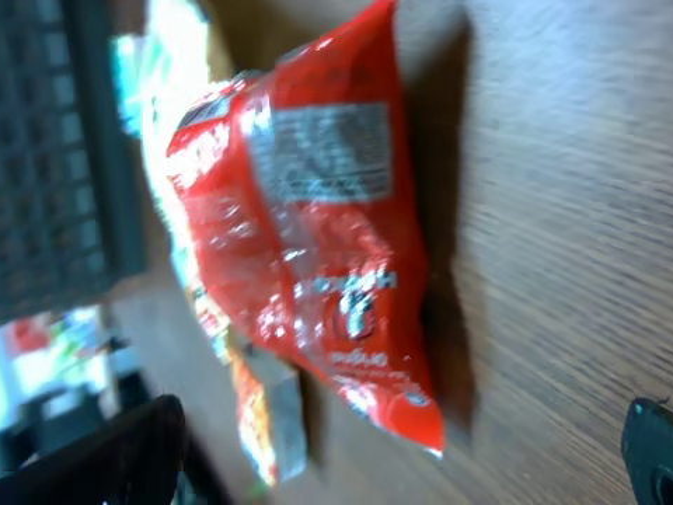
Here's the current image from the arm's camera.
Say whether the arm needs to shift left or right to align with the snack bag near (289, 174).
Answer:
left
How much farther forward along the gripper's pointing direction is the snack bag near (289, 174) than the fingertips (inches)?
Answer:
2.9 inches
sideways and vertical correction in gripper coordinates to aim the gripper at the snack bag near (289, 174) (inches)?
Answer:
1.5 inches to the left; 1.3 inches up
